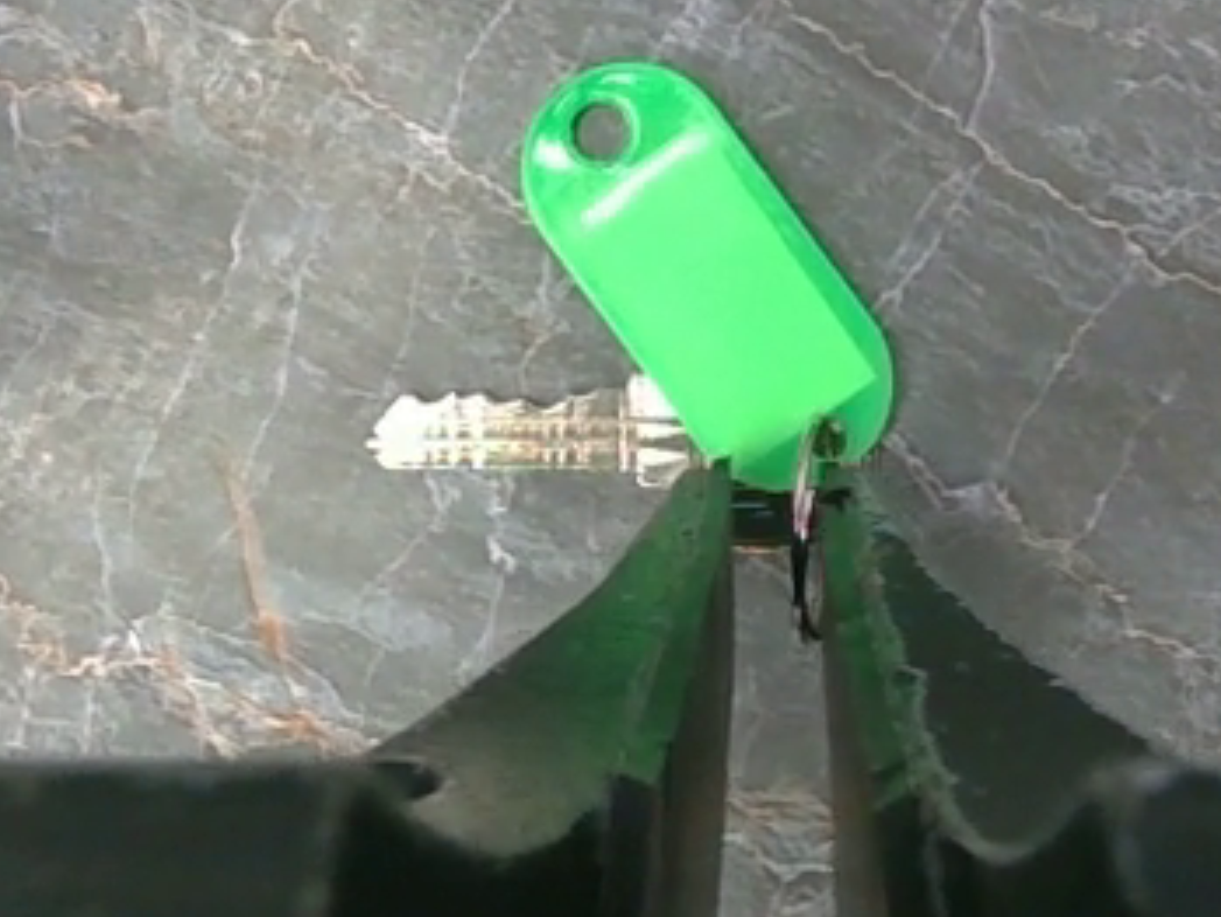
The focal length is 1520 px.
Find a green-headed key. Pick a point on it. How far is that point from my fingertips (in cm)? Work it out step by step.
Where the fingertips would meet: at (774, 497), depth ~ 15.0 cm
Green-headed key: at (680, 236), depth ~ 15.3 cm
Forward = object depth - fingertip depth = 15.3 - 15.0 = 0.3 cm
Right of the fingertips ~ -1.0 cm
Down from the fingertips ~ -2.6 cm
Straight-line distance = sqrt(forward**2 + right**2 + down**2) = sqrt(0.3**2 + (-1.0)**2 + (-2.6)**2) = 2.8 cm
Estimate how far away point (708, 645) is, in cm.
11.4
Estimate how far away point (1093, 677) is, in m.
0.162
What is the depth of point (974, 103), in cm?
15.9
